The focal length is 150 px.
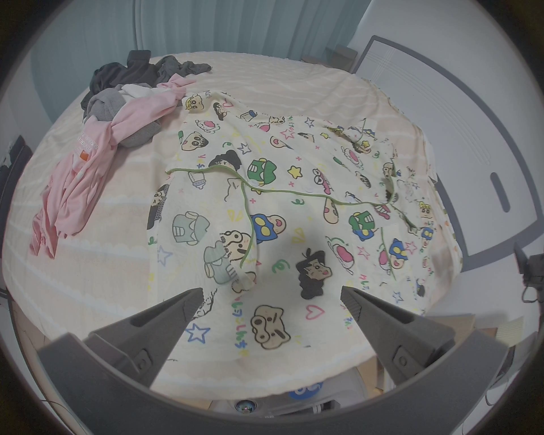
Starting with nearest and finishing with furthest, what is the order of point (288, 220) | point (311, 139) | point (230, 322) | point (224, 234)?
point (230, 322) → point (224, 234) → point (288, 220) → point (311, 139)

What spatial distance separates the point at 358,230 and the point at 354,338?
6.46 inches

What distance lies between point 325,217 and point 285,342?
17.2 centimetres

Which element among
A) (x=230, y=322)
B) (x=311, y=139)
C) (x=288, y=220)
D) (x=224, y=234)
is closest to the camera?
(x=230, y=322)

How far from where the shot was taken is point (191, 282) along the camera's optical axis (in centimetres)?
14.3

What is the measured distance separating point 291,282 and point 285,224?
7.4 centimetres

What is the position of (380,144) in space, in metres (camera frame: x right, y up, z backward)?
(0.288, 0.193, -0.303)

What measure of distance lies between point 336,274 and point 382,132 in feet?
1.436

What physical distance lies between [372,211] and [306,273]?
0.538 ft

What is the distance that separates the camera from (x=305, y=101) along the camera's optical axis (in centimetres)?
37.1

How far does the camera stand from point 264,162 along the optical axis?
0.715 ft

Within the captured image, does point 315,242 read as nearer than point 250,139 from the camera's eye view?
Yes

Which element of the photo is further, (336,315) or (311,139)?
(311,139)

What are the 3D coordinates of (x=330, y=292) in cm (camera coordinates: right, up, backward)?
(7.6, -9.5, -16.8)

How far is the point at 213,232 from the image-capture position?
0.171 m

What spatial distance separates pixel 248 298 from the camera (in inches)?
5.94

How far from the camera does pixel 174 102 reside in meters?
0.224

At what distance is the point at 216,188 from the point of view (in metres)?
0.191

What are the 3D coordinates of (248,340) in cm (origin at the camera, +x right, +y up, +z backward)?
(-2.4, -13.1, -12.7)

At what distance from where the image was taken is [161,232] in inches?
6.05

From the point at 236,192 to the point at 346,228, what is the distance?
0.570 ft

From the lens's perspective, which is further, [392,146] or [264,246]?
[392,146]

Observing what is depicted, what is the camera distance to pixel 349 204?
0.228m
